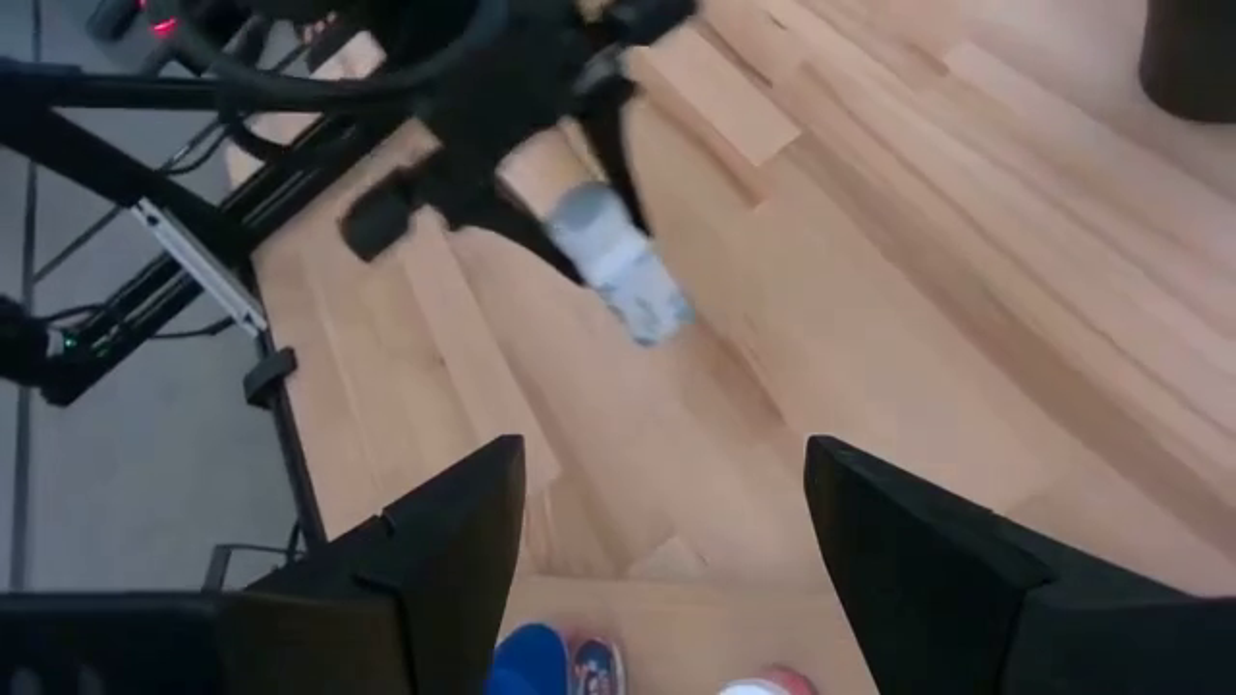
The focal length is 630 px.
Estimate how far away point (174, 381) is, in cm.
204.0
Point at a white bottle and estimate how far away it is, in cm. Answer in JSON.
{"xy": [603, 242], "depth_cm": 29.5}
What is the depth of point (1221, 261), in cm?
32.2
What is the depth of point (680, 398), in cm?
41.1
